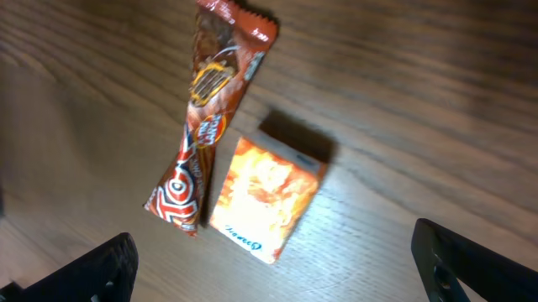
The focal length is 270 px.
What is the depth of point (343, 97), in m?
0.156
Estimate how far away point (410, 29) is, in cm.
13.4
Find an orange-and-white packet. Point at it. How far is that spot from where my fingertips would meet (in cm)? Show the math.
Where the fingertips would meet: at (265, 249), depth ~ 9.5 cm
Orange-and-white packet: at (273, 179), depth ~ 15.6 cm
Ahead = object depth - fingertip depth = 15.6 - 9.5 = 6.1 cm
Right of the fingertips ~ 0.4 cm
Down from the fingertips ~ -1.8 cm
Straight-line distance = sqrt(ahead**2 + right**2 + down**2) = sqrt(6.1**2 + 0.4**2 + (-1.8)**2) = 6.4 cm
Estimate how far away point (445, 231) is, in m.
0.082
